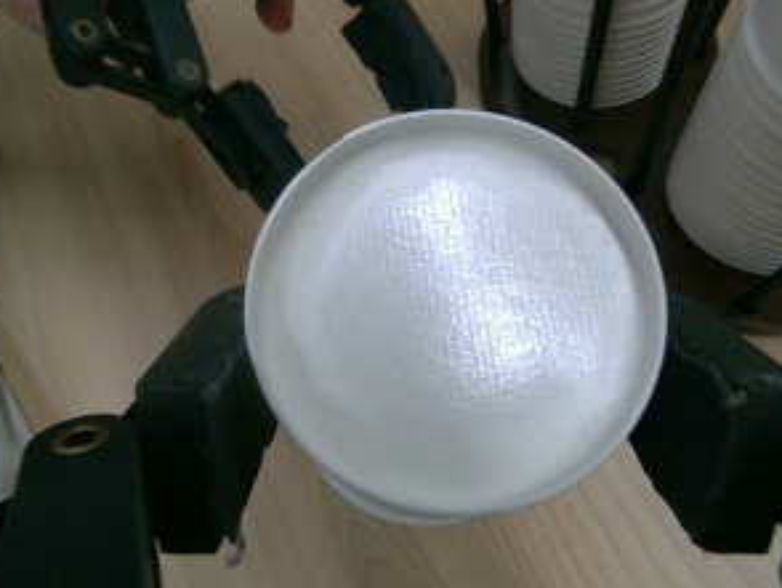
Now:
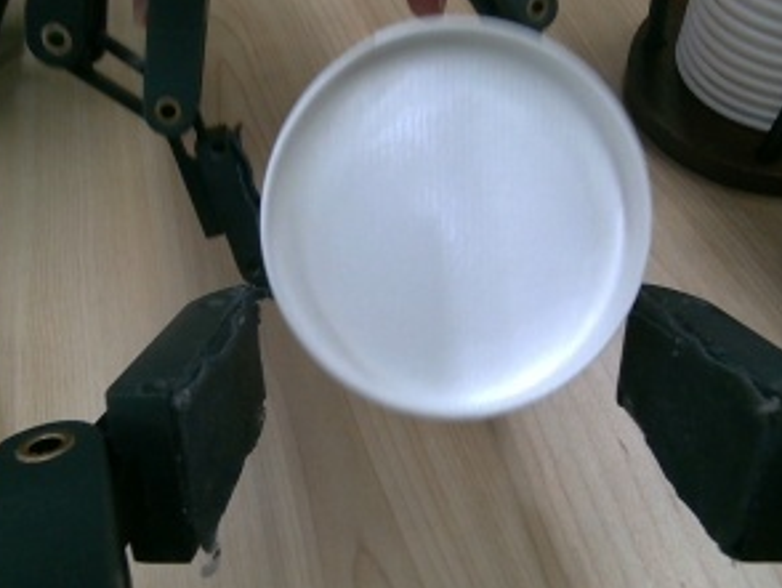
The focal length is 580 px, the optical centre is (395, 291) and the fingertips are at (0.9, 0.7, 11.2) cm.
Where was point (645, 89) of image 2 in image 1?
[492, 77]
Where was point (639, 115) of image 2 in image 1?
[490, 99]
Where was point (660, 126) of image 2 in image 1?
[505, 107]
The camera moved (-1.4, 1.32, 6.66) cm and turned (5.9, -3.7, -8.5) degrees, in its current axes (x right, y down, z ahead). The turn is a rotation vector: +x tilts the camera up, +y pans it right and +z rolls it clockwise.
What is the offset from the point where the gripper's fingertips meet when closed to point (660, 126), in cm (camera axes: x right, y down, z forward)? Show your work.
Same point in image 1: (505, 107)
Lens distortion: small
Without the rotation = (505, 107) rotated by (-5.9, 3.7, 8.5) degrees = (562, 189)
Parallax in x = 562 − 660 = -98 px
Pixels from centre = 562 − 395 = 167 px
Depth = (focal length × move right − pixels from centre × move ahead) ÷ parallax = (580 × (-1.4) − 167 × 6.66) ÷ (-98) = (-812 − 1112.22) ÷ (-98) = -1924.22 ÷ (-98) = 19.6 cm
Right of the camera = (x − centre x) × depth ÷ focal length = (660 − 395) × 19.6 ÷ 580 = 9.0 cm
Down from the camera = (y − centre y) × depth ÷ focal length = (126 − 291) × 19.6 ÷ 580 = -5.6 cm
From the fingertips = (right, down, depth) − fingertips = (9.0, -5.6, 19.6) − (0.9, 0.7, 11.2) = (8.1, -6.3, 8.4) cm
Between the fingers? no
